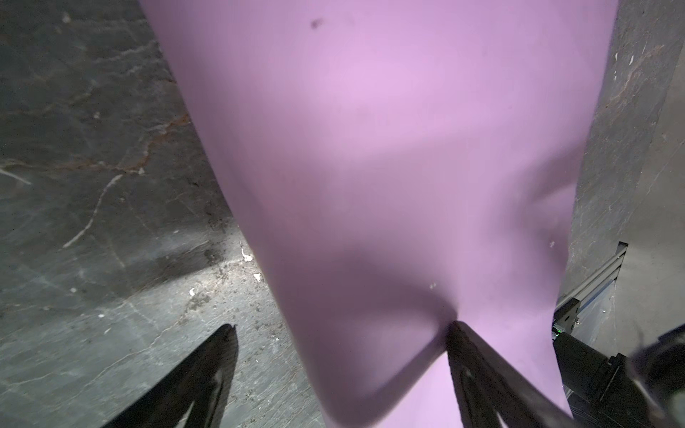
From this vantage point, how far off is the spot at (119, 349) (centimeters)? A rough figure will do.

11cm

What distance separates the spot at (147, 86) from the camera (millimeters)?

91mm

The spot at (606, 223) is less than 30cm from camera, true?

no

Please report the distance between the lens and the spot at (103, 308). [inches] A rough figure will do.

4in

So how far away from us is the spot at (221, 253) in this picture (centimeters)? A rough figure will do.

12cm

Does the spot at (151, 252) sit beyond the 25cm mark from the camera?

no

